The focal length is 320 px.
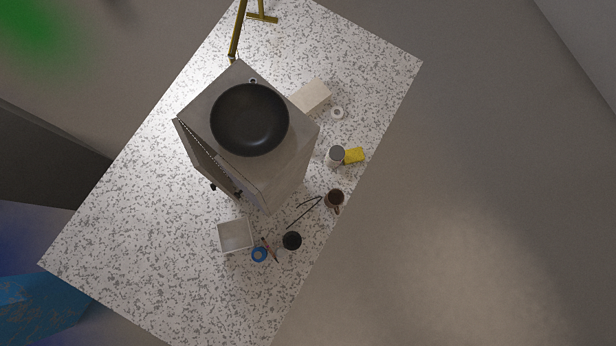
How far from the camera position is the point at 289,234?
1.387 m

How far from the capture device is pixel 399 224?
6.945 feet

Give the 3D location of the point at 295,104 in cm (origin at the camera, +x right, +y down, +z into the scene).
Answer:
(-5.6, -31.6, 148.0)

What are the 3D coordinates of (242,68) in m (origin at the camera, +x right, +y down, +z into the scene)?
(-0.162, -0.258, 0.789)

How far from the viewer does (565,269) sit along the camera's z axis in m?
2.140

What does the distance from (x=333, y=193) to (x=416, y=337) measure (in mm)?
1190

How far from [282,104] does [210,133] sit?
0.181m

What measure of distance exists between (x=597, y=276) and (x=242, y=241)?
7.819 ft

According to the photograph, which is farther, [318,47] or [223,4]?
[223,4]

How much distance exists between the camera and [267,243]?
1391 mm

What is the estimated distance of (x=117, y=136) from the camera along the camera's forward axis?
2.097 meters

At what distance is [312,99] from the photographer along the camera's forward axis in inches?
58.73

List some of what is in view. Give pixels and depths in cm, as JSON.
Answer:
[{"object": "bin", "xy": [235, 235], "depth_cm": 139.5}, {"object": "cup", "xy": [292, 240], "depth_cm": 140.8}, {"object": "bowl", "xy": [249, 119], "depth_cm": 75.8}, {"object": "jar", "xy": [334, 156], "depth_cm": 135.8}]

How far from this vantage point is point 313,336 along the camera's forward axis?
6.347 ft

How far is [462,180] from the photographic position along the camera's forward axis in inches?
87.19

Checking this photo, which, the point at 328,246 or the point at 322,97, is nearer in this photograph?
the point at 322,97

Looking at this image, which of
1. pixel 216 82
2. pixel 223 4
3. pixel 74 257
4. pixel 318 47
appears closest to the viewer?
pixel 216 82

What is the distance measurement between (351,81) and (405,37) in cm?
112.6
